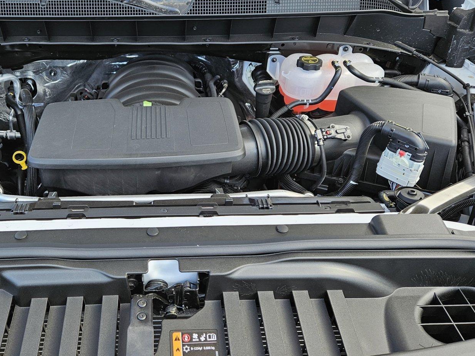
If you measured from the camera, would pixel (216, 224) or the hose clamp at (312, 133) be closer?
pixel (216, 224)

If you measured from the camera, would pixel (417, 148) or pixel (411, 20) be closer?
pixel (417, 148)

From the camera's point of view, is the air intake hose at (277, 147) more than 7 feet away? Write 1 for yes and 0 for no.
0

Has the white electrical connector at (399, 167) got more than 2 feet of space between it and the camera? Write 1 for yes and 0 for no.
1

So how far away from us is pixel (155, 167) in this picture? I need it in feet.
4.1 feet

